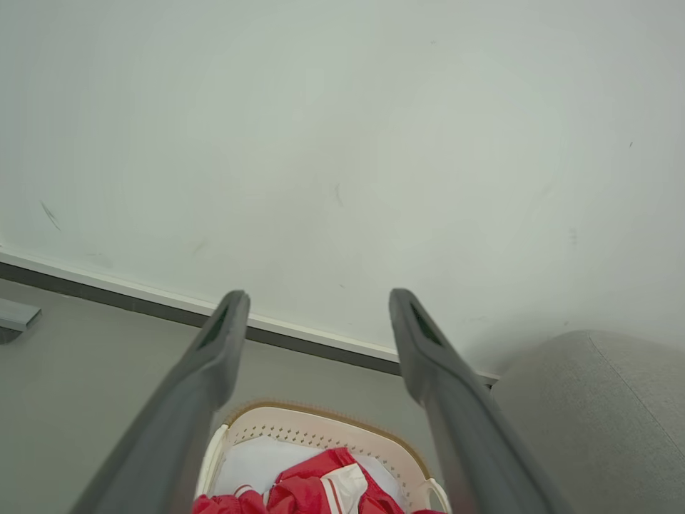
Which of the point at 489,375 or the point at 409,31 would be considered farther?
the point at 489,375

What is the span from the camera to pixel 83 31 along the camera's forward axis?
447 millimetres

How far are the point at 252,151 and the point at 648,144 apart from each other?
62.5cm

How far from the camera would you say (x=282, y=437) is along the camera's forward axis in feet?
1.644

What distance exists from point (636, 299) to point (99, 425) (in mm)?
1024

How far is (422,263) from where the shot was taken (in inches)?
26.44

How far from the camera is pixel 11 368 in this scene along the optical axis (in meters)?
0.496

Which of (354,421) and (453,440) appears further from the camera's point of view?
(354,421)

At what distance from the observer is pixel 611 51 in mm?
508

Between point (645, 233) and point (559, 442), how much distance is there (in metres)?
0.413

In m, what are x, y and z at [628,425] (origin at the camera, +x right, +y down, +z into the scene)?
(0.382, 0.226, 0.471)

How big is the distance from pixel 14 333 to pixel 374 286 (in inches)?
25.37

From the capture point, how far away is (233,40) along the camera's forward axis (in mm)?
470

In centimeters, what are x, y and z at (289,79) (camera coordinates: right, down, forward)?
(-7.6, -25.3, 50.0)

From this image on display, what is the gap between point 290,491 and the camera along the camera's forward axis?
1.321ft

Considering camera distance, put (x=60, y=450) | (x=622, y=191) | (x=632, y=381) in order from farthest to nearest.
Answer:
(x=622, y=191), (x=632, y=381), (x=60, y=450)

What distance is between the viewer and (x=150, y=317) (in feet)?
2.257

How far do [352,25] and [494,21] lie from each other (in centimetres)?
18.7

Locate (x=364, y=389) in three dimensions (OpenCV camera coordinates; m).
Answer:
(0.048, 0.289, 0.753)

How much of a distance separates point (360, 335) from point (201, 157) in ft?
1.562

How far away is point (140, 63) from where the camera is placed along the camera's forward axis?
1.553 feet

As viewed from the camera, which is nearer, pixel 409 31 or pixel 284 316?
pixel 409 31

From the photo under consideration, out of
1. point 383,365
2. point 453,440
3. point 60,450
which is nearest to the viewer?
point 453,440
